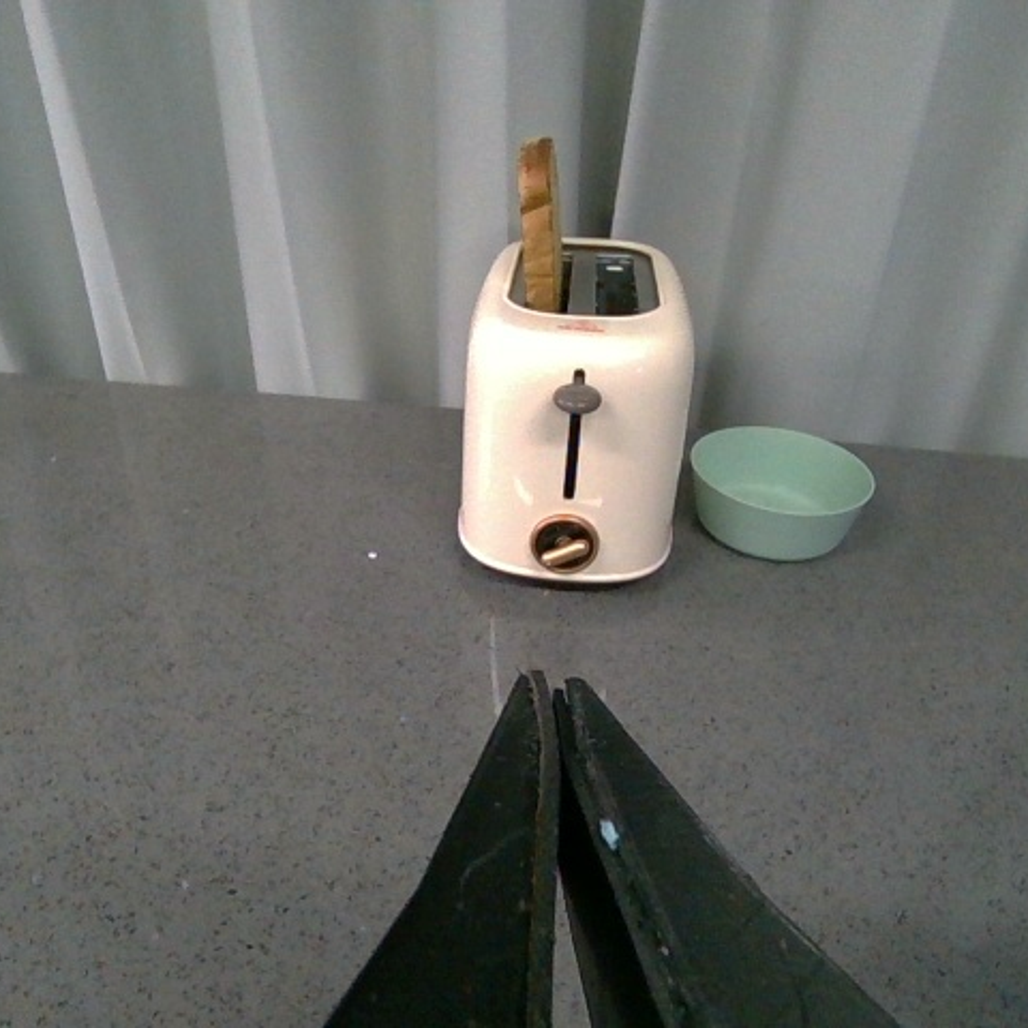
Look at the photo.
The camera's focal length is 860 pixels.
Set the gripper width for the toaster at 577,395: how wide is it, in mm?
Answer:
121 mm
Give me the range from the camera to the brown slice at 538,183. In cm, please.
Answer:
47.9 cm
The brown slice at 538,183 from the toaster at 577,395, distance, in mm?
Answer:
139 mm
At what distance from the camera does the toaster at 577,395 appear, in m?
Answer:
0.425 m
